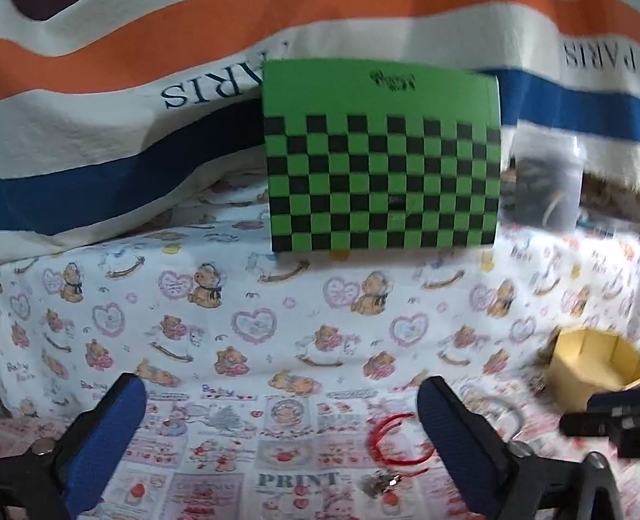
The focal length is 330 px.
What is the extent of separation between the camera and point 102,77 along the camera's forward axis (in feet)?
0.648

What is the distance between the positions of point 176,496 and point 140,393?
0.136 metres

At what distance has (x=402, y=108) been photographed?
0.196m

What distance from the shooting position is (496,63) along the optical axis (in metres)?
0.254

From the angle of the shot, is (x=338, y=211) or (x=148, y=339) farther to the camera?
(x=148, y=339)

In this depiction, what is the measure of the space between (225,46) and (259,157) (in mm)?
133

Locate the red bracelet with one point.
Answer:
(392, 442)

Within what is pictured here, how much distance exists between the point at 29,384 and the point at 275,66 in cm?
41.2

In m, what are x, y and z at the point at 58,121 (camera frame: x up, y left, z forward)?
(0.113, 0.194, 0.177)

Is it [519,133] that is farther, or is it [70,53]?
[519,133]

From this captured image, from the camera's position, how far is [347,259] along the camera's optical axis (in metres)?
0.248

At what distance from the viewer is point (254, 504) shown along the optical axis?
0.526 feet

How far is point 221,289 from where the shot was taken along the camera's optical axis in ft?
0.810

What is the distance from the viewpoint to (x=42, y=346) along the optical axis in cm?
24.3

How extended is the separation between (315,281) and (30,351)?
0.325 metres

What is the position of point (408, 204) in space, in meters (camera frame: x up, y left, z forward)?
(0.038, -0.061, 0.218)

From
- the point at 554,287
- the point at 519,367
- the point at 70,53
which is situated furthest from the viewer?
the point at 519,367

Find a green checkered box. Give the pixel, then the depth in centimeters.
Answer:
[382, 160], 20.7 centimeters

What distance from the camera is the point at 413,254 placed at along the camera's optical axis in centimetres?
25.2
